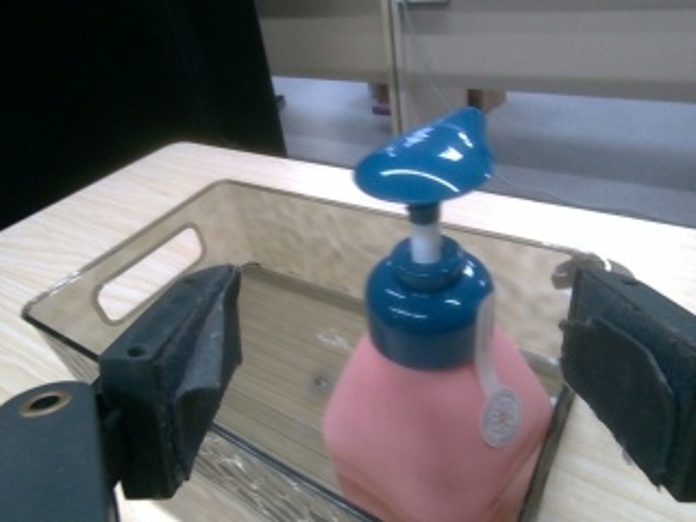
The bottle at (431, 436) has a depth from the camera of 13.5cm.
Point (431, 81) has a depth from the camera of 161.7cm.
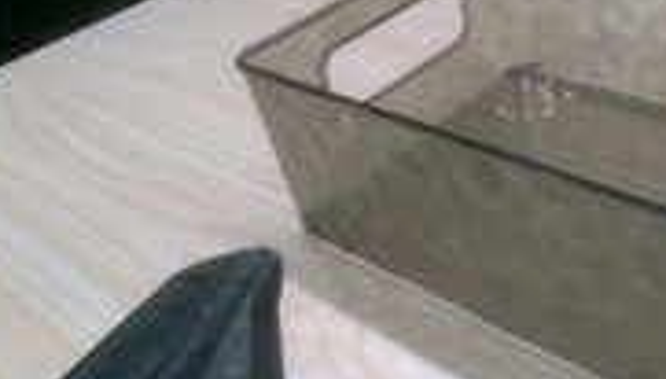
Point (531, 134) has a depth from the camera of 34.8cm.
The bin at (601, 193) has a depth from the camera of 18.5cm.
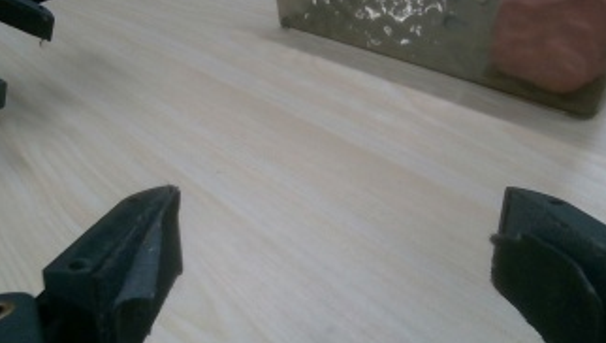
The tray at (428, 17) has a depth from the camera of 26.9cm.
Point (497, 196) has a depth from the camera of 20.8cm.
